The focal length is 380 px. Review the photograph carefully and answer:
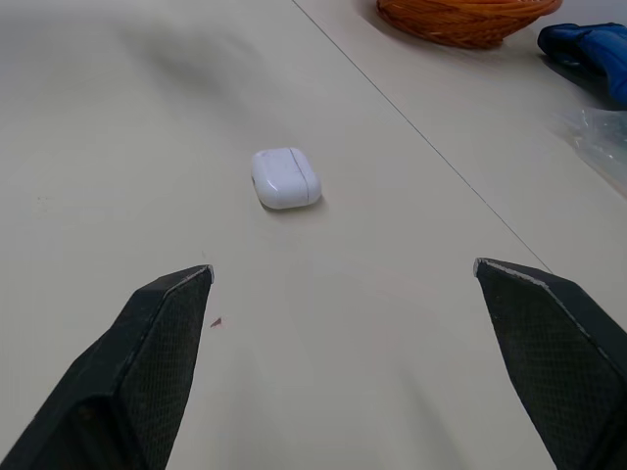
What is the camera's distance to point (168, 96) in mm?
315

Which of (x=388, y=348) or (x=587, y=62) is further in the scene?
(x=587, y=62)

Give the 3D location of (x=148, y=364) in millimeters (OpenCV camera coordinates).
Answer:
(-28, 21, 64)

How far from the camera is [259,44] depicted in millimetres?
409

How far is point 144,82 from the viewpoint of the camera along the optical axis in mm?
322

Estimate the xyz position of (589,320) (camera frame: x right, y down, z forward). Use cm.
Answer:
(4.7, 1.4, 6.5)

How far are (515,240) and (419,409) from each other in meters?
0.160

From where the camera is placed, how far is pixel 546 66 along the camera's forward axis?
509mm

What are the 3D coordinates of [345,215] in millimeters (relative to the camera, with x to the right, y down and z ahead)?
(20, -15, 261)

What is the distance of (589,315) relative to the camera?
6.6 centimetres

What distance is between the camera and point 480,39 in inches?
19.13

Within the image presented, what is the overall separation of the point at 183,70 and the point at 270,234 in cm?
20.6

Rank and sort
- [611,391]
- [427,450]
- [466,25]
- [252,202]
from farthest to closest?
[466,25]
[252,202]
[427,450]
[611,391]

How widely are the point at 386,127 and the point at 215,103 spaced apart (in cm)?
15.1

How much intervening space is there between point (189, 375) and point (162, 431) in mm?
18

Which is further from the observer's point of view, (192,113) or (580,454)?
(192,113)

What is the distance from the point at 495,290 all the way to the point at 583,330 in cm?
3.0

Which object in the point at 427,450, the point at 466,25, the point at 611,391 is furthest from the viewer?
the point at 466,25

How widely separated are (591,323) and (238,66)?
0.376 meters

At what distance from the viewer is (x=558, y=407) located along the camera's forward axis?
0.229ft

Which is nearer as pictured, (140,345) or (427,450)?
(140,345)

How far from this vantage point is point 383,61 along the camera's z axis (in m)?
0.435

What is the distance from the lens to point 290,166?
0.828 ft
